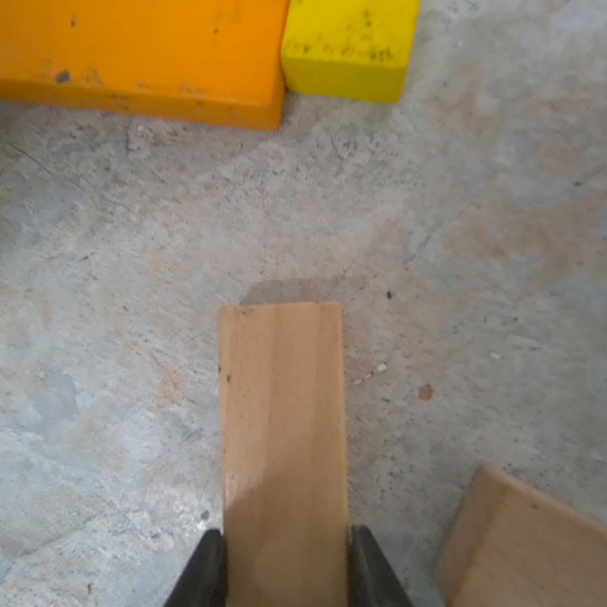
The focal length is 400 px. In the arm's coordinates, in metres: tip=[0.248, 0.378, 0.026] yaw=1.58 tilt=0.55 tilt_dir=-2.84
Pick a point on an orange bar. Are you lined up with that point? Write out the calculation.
Orange bar: at (123, 40)
Going straight down, the gripper lands at: (283, 545)
Error right in the picture ≈ -0.041 m
Error up in the picture ≈ 0.115 m
Picture right, in the arm's axes = (cos(yaw), sin(yaw)) = (cos(1.58), sin(1.58)) = (-0.009, 1.000)
Picture up, in the arm's axes = (-sin(yaw), cos(yaw)) = (-1.000, -0.009)
Move = error right × picture right + error up × picture up = -0.041 × (-0.009, 1.000) + 0.115 × (-1.000, -0.009) = (-0.115, -0.042) m
New position = tip + move = (0.248, 0.378) + (-0.115, -0.042) = (0.133, 0.336) m
Distance to move = √((-0.115)² + (-0.042)²) = 0.122 m
Lined up (within 0.02 m)? 0.122 ≥ 0.02, so no
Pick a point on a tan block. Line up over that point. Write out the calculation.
Tan block: at (282, 420)
Going straight down, the gripper lands at: (283, 545)
Error right in the picture ≈ 0.000 m
Error up in the picture ≈ 0.028 m
Picture right, in the arm's axes = (cos(yaw), sin(yaw)) = (cos(1.58), sin(1.58)) = (-0.009, 1.000)
Picture up, in the arm's axes = (-sin(yaw), cos(yaw)) = (-1.000, -0.009)
Move = error right × picture right + error up × picture up = 0.000 × (-0.009, 1.000) + 0.028 × (-1.000, -0.009) = (-0.028, 0.000) m
New position = tip + move = (0.248, 0.378) + (-0.028, 0.000) = (0.220, 0.378) m
Distance to move = √((-0.028)² + 0.000²) = 0.028 m
Lined up to begin with (within 0.02 m)? 0.028 ≥ 0.02, so no
